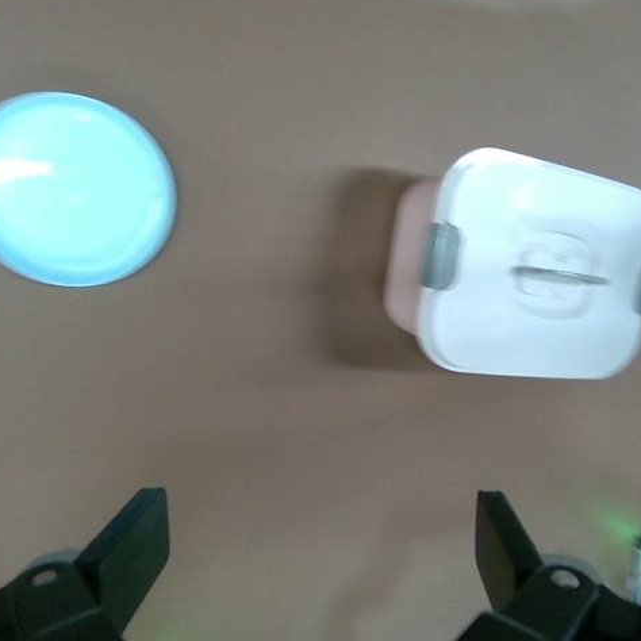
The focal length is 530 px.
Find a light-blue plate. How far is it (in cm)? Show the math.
Location: (66, 188)
Endpoints: (64, 93), (64, 284)
Span in pixels = 284 - 93 = 191 px
True span ~ 18.4 cm
Distance = focal length * true span / span in pixels = 530 * 18.4 / 191 = 51.1 cm
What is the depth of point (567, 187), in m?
0.581
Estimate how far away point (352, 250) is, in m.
0.657
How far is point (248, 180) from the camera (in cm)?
59.2
